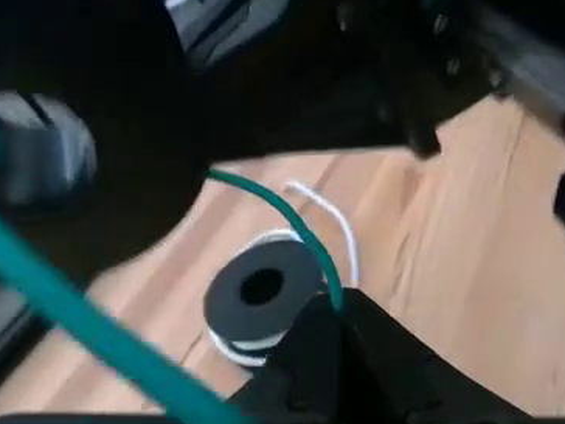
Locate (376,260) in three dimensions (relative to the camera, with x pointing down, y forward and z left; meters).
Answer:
(0.029, 0.295, -0.055)

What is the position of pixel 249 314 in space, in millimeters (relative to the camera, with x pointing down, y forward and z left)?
(52, 253, 17)

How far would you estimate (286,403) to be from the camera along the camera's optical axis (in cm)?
5.9

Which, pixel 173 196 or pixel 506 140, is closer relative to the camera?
pixel 173 196

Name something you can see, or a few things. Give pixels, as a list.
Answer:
- white cord (342, 222)

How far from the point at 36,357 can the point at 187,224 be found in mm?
141

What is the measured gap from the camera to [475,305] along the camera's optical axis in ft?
0.808

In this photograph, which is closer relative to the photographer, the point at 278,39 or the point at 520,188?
the point at 278,39

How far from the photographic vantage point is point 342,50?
0.110 meters

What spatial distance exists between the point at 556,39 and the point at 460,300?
196 mm

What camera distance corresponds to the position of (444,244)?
0.284m

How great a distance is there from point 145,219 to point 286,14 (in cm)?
5.1

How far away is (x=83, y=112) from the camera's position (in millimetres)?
86

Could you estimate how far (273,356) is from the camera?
2.87 inches

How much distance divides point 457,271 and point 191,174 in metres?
0.203

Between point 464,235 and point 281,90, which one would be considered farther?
point 464,235

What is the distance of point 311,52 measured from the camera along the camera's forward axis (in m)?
0.109

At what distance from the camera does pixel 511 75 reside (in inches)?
3.48
